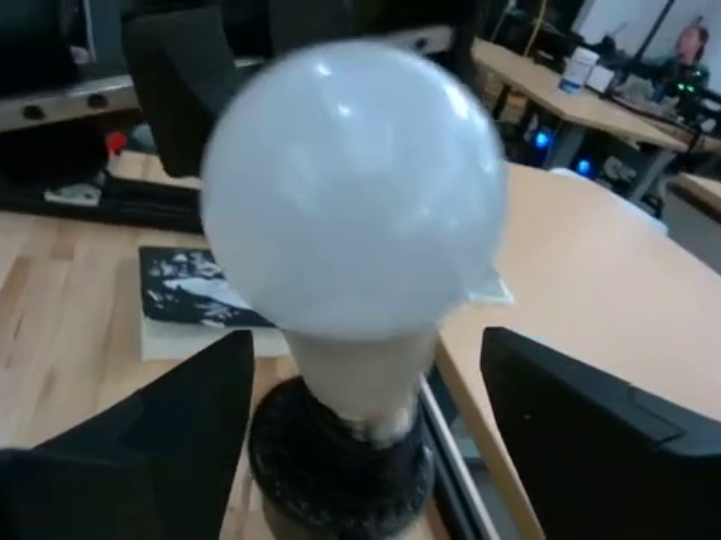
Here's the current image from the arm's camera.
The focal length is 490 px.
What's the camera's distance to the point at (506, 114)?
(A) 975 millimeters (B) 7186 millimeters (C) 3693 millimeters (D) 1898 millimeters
C
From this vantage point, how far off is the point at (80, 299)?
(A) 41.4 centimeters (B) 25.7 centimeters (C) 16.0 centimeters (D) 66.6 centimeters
A
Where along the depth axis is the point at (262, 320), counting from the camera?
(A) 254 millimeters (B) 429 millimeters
B
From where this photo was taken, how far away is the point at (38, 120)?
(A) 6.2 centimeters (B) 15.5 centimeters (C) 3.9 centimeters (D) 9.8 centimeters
B
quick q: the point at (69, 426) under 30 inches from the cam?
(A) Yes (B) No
A
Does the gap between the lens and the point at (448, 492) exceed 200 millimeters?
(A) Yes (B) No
A
